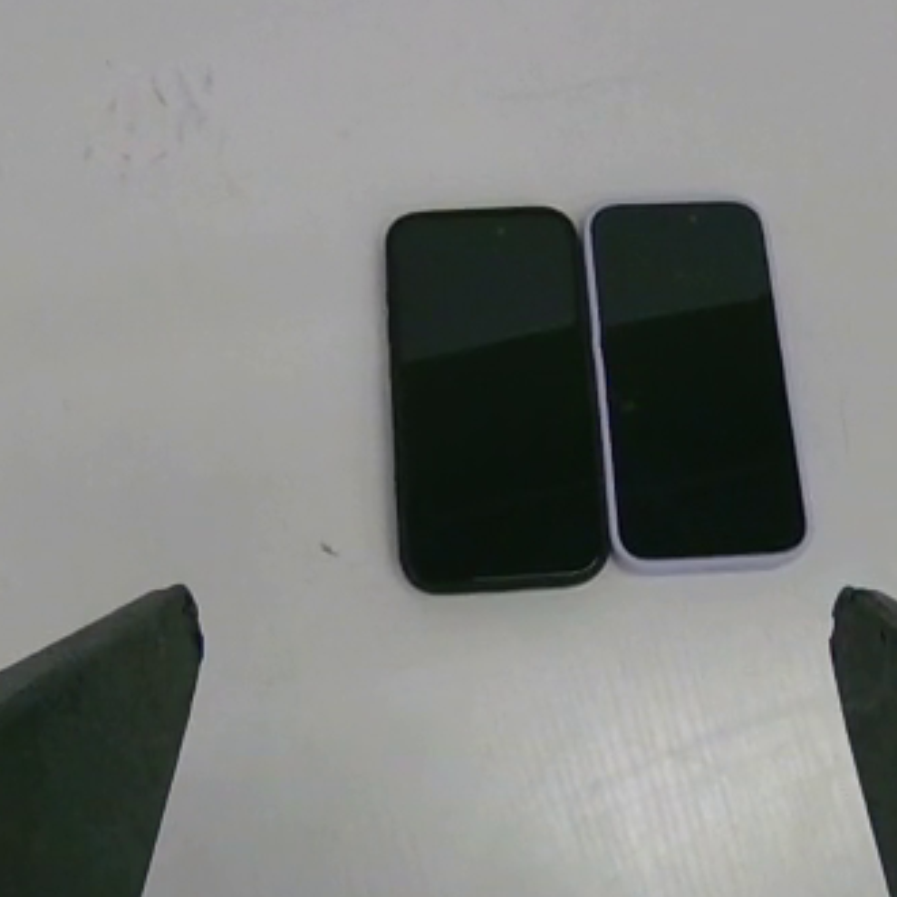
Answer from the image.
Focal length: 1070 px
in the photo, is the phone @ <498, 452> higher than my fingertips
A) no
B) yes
B) yes
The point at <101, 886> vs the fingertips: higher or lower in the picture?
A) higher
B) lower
B) lower
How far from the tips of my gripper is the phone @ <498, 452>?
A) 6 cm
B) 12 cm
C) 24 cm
C) 24 cm
